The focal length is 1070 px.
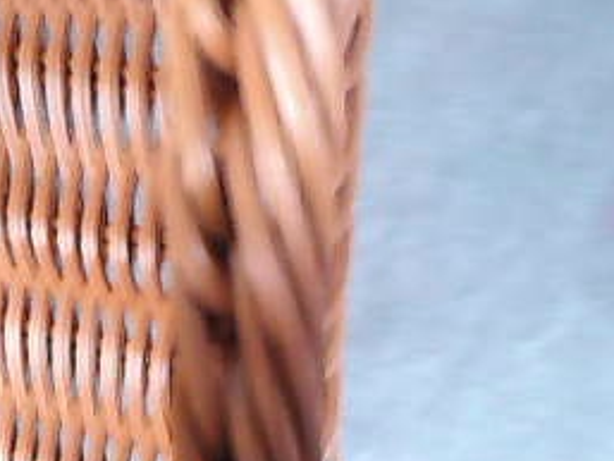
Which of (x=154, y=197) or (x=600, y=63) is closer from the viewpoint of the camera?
(x=154, y=197)

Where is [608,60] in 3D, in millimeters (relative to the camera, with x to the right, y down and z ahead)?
(81, -46, 299)

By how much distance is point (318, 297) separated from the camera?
0.313 feet

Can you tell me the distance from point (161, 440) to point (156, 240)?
34 mm

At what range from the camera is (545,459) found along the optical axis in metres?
0.312

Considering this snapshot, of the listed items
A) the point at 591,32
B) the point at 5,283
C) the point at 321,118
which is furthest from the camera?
the point at 591,32

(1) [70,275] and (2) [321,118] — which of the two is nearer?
(2) [321,118]

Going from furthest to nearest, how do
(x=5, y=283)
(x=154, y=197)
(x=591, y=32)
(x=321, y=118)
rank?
(x=591, y=32)
(x=5, y=283)
(x=154, y=197)
(x=321, y=118)

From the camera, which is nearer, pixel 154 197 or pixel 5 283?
pixel 154 197

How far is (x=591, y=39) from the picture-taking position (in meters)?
0.298

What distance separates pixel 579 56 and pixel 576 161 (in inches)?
1.12

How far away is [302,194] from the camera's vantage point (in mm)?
93

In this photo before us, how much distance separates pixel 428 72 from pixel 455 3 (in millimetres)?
20

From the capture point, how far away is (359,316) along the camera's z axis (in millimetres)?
313

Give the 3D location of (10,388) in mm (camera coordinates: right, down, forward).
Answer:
(-56, 30, 200)

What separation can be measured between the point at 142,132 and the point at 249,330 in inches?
3.55

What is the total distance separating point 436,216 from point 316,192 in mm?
218

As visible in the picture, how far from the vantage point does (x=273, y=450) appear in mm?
97

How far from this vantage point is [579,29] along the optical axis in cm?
29.8

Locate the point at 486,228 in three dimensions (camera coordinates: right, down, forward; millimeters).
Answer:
(50, -1, 307)

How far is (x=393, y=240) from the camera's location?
0.310 m

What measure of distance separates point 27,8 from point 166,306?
0.198 feet

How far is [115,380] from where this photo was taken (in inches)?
7.30
